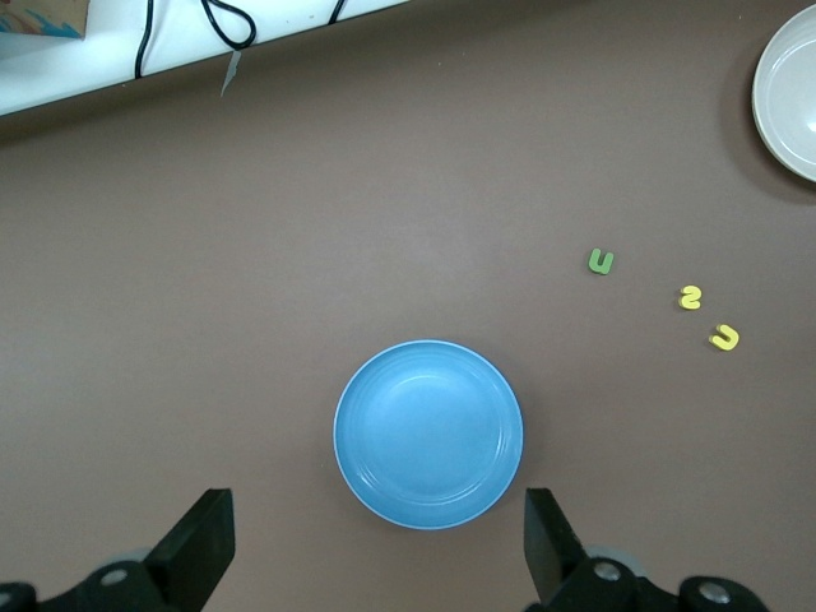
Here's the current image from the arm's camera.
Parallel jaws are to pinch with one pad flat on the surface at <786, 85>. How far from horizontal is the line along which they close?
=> approximately 88 degrees
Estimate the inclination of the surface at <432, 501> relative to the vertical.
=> approximately 75 degrees
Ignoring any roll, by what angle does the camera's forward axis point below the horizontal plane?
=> approximately 86 degrees
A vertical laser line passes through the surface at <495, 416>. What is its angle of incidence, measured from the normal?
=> approximately 16 degrees
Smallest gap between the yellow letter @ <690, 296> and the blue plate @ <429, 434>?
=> approximately 20.3 cm
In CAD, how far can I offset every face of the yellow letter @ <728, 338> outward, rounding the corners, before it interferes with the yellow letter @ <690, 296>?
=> approximately 2.9 cm
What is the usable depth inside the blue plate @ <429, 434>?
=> approximately 1.4 cm
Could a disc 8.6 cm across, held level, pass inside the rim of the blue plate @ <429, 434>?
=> yes
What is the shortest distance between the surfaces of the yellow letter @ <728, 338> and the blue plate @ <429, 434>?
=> approximately 21.8 cm
